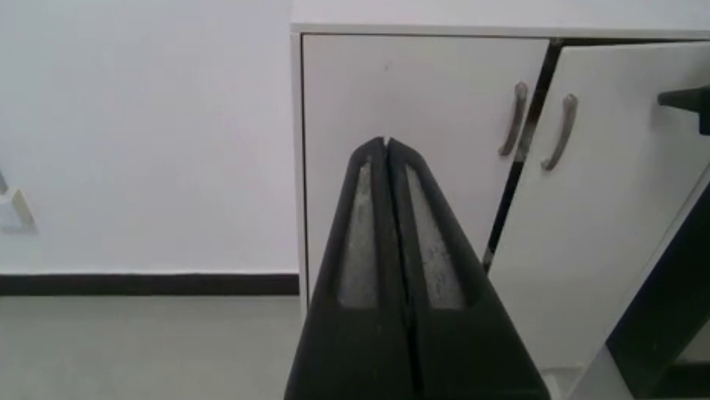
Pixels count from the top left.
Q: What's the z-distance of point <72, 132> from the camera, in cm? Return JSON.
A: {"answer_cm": 80.4}
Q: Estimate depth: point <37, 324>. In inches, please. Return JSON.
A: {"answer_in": 40.6}
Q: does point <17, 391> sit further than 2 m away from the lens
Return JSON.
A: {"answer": false}
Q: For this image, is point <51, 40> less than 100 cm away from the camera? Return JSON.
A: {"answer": true}
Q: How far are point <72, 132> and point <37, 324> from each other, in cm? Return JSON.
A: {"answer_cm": 47.7}
